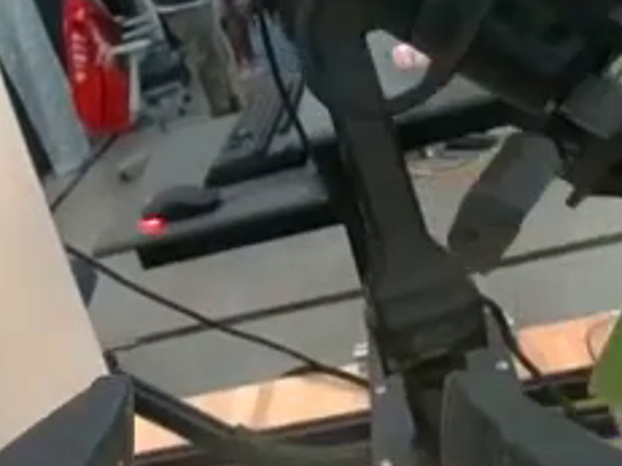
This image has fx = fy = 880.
the surface at (106, 114) z-depth: 5.31 m.
camera depth of the surface at (273, 435): 0.76 m.
the surface at (265, 146) depth: 1.35 m.
depth reading for the surface at (461, 303): 0.66 m.
the surface at (461, 303) → the surface at (106, 114) length: 4.91 m.
the surface at (267, 402) depth value: 0.84 m.
